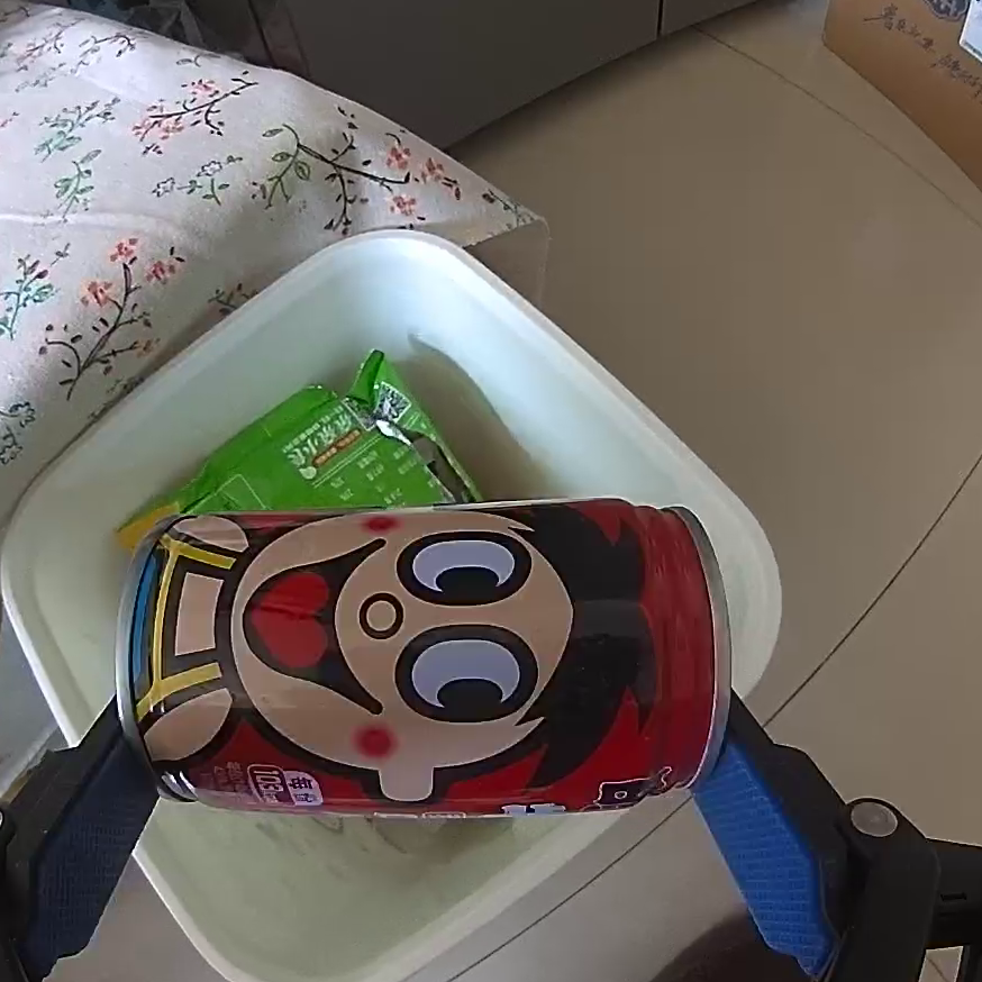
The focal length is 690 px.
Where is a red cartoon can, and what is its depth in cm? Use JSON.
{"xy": [500, 656], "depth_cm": 8.7}
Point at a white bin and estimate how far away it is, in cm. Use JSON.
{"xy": [307, 910], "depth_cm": 21.4}
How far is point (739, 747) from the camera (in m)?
0.086
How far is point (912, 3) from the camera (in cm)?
48.7
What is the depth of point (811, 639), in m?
0.430
